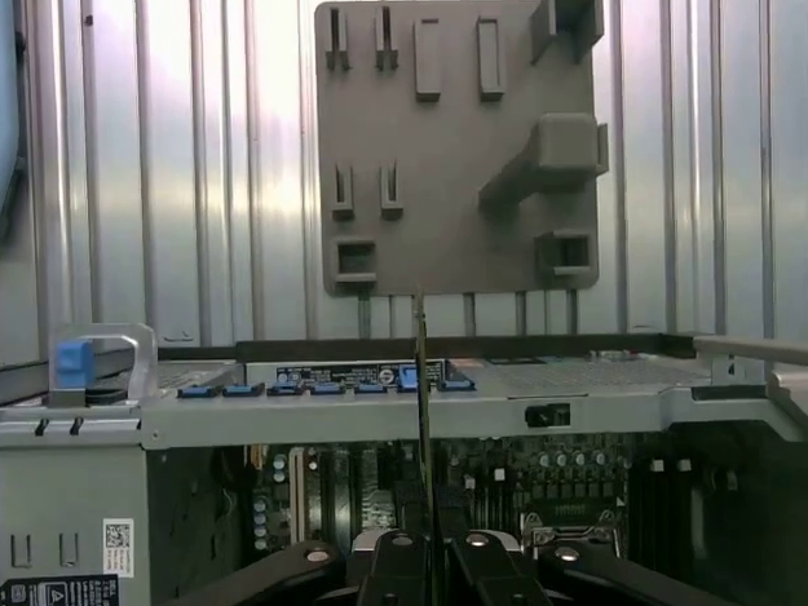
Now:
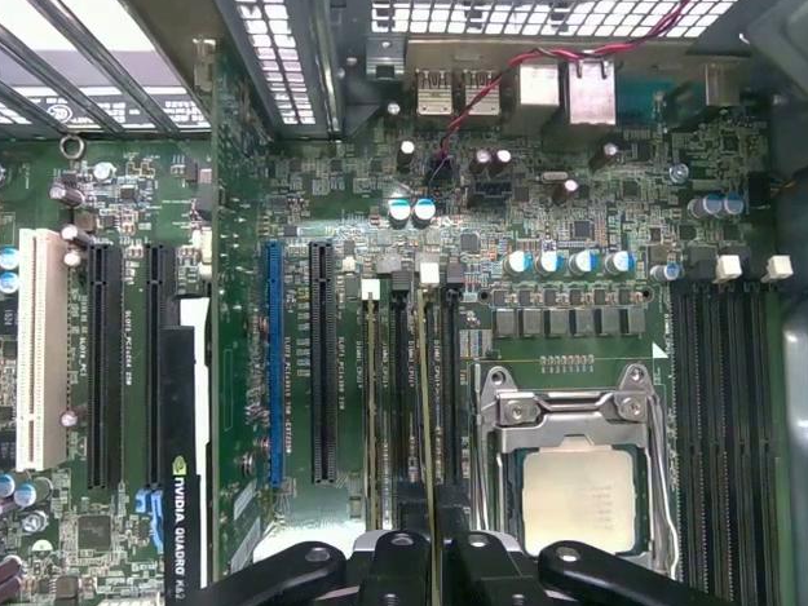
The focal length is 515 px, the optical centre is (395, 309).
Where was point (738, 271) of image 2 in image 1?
[662, 469]
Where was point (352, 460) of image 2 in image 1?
hidden
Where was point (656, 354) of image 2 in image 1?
[618, 503]
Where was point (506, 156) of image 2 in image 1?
hidden
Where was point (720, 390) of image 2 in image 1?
[652, 524]
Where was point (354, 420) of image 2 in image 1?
hidden
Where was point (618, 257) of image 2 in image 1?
[599, 457]
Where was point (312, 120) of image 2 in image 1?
hidden
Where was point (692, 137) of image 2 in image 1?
hidden
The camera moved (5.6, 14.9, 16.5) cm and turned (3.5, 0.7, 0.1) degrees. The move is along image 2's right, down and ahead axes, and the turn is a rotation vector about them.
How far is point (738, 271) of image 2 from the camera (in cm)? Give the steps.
In image 1: (662, 469)
Lens distortion: small
With the camera's turn undone = (662, 469) rotated by (-3.5, -0.7, -0.1) degrees = (660, 503)
Disparity in y = 503 − 271 = 232 px
Pixels from centre = 503 − 309 = 194 px
Depth = (focal length × move down − pixels from centre × move ahead) ÷ disparity = (515 × 14.9 − 194 × 16.5) ÷ 232 = (7673.5 − 3201) ÷ 232 = 4472.5 ÷ 232 = 19.3 cm
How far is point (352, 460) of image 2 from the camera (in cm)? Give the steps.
In image 1: hidden, so can't triangulate
Estimated depth ≈ 19.6 cm
